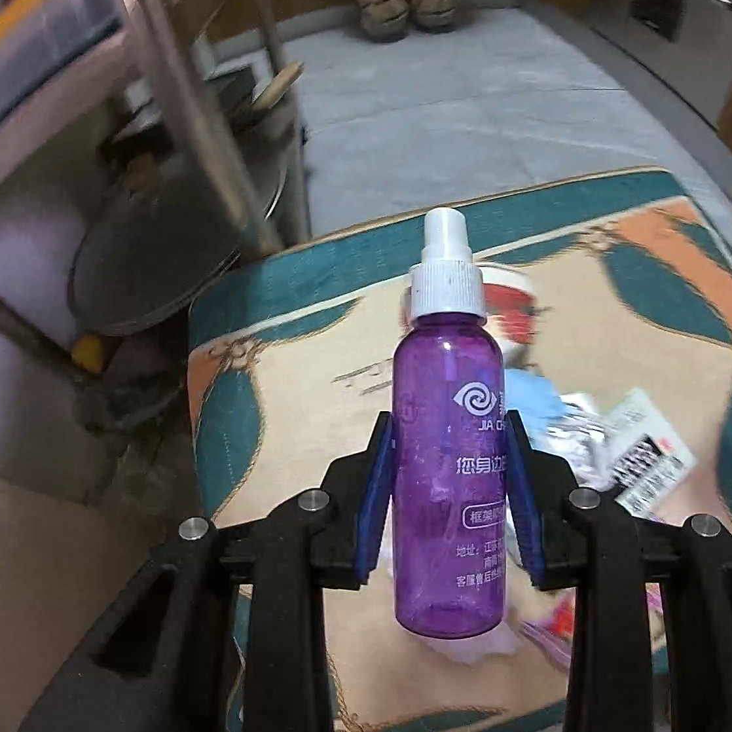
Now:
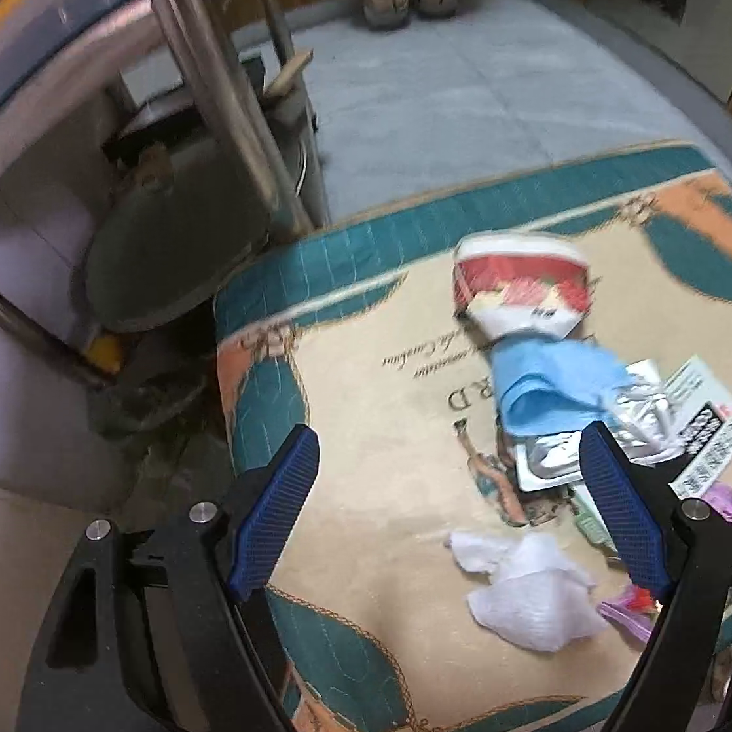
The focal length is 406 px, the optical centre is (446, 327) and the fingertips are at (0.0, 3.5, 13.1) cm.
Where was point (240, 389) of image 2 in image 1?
[205, 398]
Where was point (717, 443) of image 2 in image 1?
[653, 476]
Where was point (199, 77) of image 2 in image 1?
[168, 106]
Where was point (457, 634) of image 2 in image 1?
[388, 638]
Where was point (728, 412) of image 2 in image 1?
[669, 446]
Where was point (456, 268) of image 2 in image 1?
[404, 294]
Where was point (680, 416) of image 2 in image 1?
[615, 448]
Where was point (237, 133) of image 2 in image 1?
[204, 158]
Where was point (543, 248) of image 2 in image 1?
[489, 277]
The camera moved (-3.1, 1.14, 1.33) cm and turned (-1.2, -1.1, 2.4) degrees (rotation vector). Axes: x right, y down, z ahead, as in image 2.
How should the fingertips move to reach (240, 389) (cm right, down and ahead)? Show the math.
In image 1: (205, 398)
Lens distortion: too large to triangulate
Depth ≈ 26.1 cm
Right of the camera ≈ -14.7 cm
Down from the camera ≈ 4.5 cm
Offset = (right, down, depth) - fingertips = (-14.7, 4.5, 26.1) - (0.0, 3.5, 13.1) = (-14.7, 1.0, 13.0) cm
Between the fingers? no
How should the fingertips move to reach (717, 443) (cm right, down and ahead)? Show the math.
In image 1: (653, 476)
Lens distortion: too large to triangulate
Depth ≈ 20.6 cm
Right of the camera ≈ 17.1 cm
Down from the camera ≈ 7.3 cm
Offset = (right, down, depth) - fingertips = (17.1, 7.3, 20.6) - (0.0, 3.5, 13.1) = (17.1, 3.8, 7.5) cm
Between the fingers? no
